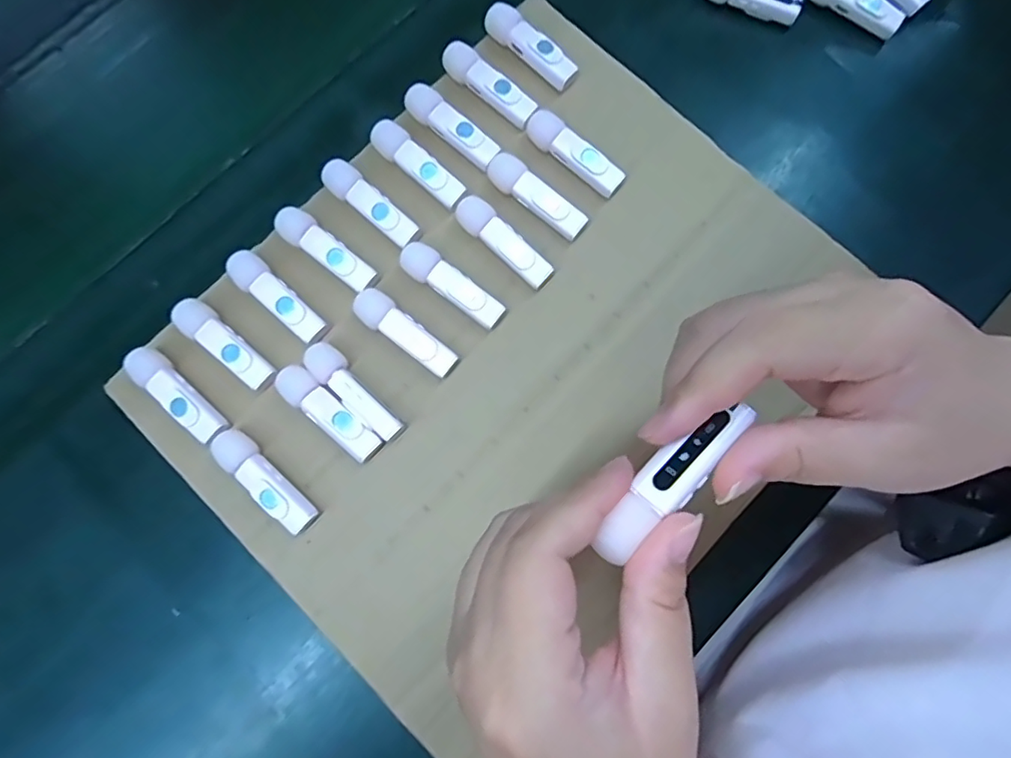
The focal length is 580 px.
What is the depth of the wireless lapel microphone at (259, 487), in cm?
30.5
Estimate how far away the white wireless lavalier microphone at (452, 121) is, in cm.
33.9
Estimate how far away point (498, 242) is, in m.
0.322
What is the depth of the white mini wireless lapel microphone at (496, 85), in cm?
34.4
